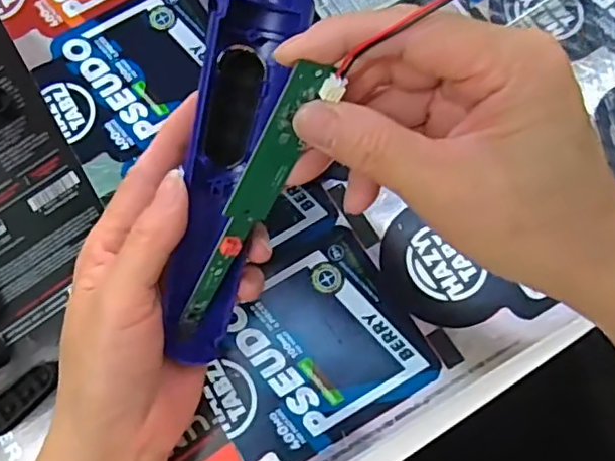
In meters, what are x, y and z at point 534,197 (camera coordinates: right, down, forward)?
(0.069, -0.010, 0.199)

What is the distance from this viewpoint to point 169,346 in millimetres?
263

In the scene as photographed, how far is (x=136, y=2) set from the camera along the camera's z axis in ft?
1.232

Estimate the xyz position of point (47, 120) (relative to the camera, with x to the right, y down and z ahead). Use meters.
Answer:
(-0.159, -0.067, 0.351)

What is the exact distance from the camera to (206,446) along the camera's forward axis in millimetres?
318

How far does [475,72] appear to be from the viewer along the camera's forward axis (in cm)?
19.4

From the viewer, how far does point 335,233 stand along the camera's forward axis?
0.349 meters

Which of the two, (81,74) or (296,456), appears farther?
(81,74)

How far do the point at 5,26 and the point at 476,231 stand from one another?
316 mm

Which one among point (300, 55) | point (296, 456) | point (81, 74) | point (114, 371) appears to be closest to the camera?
point (300, 55)

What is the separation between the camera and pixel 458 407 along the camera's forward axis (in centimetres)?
33.0

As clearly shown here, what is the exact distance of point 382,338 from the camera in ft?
1.105

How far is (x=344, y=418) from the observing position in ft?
1.064

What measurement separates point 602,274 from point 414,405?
144 mm

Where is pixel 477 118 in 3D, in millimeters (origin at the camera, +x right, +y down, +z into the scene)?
(53, -36, 203)

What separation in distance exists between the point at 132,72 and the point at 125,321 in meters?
0.196

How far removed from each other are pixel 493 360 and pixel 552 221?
0.151 m

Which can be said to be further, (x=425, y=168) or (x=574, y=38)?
(x=574, y=38)

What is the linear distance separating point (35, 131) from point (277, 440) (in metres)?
0.227

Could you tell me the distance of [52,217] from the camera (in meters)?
0.341

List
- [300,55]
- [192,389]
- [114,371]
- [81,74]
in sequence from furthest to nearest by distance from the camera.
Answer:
[81,74]
[192,389]
[114,371]
[300,55]

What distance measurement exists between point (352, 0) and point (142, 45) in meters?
0.137

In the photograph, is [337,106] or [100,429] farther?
[100,429]
